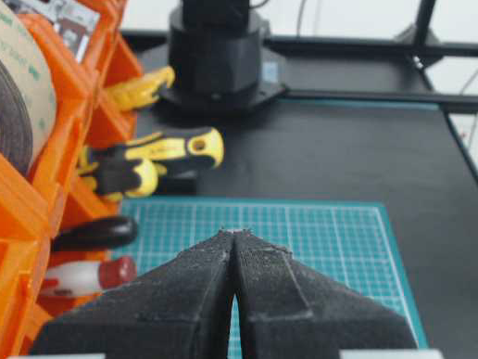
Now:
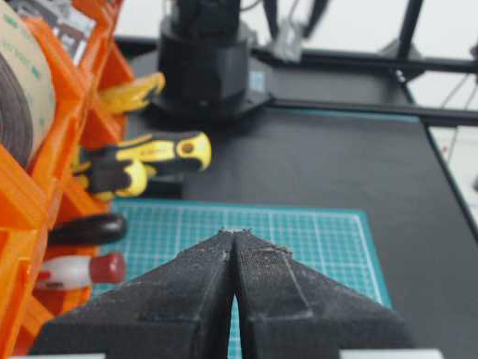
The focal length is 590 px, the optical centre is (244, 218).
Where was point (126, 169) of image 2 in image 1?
[135, 168]
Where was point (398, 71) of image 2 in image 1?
[416, 58]
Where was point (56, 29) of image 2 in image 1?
[56, 24]
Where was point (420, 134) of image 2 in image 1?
[439, 122]
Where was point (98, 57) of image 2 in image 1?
[103, 52]
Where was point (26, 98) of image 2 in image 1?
[23, 100]
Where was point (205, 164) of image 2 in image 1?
[217, 161]
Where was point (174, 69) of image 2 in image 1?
[185, 62]
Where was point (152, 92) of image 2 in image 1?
[162, 87]
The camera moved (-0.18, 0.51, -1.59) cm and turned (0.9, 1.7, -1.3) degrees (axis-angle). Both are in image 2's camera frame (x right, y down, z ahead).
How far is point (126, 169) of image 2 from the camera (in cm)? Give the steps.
Same point in image 1: (135, 168)
Lens distortion: small
Without the rotation = (135, 168) rotated by (-0.9, -1.7, 1.3) degrees = (118, 174)
Parallax in x = 118 - 126 = -8 px, too small to triangulate
Depth by eye ~ 39.0 cm
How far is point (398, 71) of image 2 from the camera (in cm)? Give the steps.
Same point in image 1: (416, 58)
Lens distortion: small
Without the rotation = (416, 58) rotated by (-0.9, -1.7, 1.3) degrees = (400, 73)
Parallax in x = 400 - 398 = 2 px, too small to triangulate
Depth by eye ~ 93.9 cm
